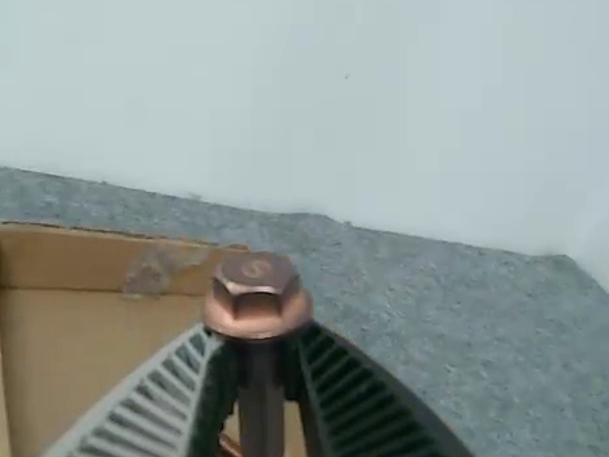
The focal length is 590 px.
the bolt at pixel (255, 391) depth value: 120 millimetres
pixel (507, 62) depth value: 492 millimetres
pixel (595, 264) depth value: 720 millimetres
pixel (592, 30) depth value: 501 millimetres
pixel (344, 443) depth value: 90 millimetres
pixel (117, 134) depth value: 418 millimetres
